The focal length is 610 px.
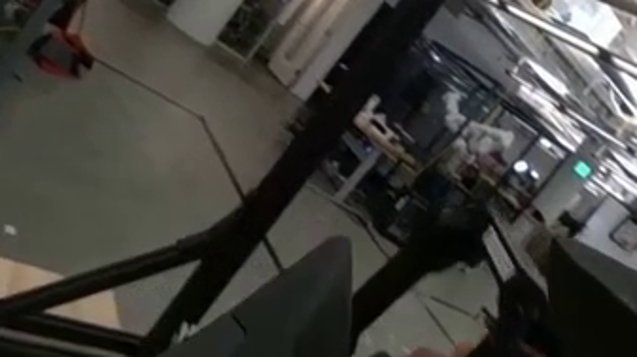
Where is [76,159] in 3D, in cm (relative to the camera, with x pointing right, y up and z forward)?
(-124.3, 10.2, 337.2)

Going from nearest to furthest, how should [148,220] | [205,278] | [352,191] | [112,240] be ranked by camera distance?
[205,278] → [112,240] → [148,220] → [352,191]

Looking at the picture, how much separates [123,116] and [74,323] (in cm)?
363.9

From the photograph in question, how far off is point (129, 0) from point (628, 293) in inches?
266.47

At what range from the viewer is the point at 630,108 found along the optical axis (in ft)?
16.949

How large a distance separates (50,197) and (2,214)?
0.314 meters

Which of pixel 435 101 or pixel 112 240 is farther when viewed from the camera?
pixel 435 101

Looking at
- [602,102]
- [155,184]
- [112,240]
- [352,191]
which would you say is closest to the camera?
[112,240]

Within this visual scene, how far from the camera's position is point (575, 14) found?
5.106 m

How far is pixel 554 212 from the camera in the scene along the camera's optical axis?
5263 mm

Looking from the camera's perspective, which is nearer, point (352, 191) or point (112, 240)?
point (112, 240)

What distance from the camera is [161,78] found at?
17.753 ft

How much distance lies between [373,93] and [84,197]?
266.3 centimetres

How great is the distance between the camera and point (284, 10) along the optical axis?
6.240 m

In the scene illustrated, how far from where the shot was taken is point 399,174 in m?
5.731

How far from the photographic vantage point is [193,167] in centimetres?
428.3

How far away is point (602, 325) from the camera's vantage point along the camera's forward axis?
8.0 centimetres

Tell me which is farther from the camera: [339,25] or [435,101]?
[339,25]

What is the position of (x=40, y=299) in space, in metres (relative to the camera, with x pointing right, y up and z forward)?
(-0.292, -0.128, 0.697)

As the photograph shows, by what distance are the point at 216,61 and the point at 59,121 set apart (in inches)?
124.20

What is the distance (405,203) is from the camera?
580.1 cm

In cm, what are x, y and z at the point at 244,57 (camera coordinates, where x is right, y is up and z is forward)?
(-73.9, 125.1, 643.4)

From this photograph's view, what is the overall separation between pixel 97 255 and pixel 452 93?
143.48 inches
